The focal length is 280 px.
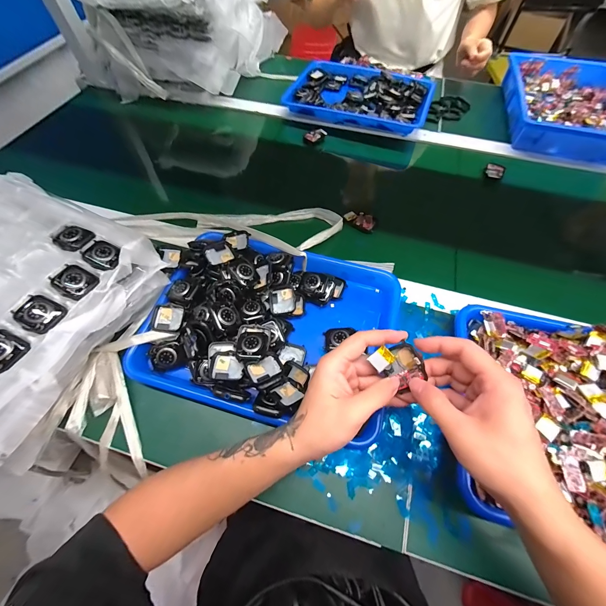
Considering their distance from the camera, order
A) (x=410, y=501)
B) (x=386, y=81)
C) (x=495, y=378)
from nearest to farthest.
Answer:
(x=495, y=378) < (x=410, y=501) < (x=386, y=81)

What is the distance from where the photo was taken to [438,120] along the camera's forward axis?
2.151ft

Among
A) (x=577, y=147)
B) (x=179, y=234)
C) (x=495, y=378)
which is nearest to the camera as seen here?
(x=495, y=378)

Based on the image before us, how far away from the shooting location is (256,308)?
0.389 metres

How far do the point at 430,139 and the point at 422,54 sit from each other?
0.369m

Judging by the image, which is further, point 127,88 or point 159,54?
point 127,88

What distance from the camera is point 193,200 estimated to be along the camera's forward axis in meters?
2.022

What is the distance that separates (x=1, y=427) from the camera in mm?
278

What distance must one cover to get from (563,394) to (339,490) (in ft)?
0.893

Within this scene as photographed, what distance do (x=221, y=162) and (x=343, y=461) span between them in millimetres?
868

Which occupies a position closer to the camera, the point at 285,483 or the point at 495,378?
the point at 495,378

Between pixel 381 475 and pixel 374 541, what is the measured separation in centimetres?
6.2

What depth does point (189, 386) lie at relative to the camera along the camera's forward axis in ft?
1.141

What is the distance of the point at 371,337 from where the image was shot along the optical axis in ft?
0.864

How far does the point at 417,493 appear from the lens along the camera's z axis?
312 mm

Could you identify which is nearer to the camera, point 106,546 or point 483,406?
point 483,406

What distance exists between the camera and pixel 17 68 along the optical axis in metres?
1.022

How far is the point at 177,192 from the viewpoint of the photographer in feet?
6.290

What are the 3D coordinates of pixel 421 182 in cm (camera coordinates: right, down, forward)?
(46.8, -47.7, 109.3)

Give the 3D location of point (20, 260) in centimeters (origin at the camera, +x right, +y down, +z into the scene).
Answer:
(-35.2, -5.3, 34.3)

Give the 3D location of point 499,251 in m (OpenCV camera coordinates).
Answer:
(0.656, -0.171, 0.917)

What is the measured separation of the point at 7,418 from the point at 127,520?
0.163 m

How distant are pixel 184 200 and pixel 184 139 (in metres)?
1.394
